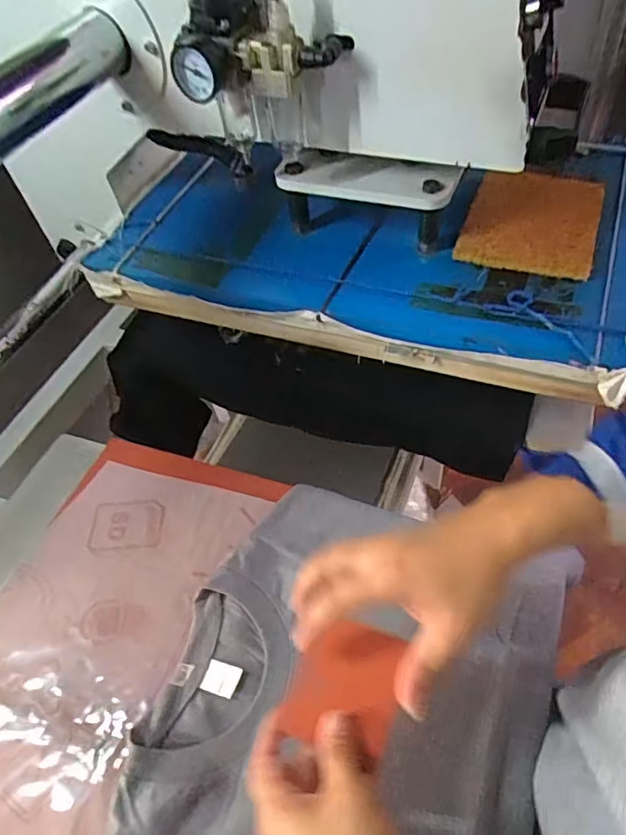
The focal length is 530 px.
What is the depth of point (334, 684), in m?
0.36
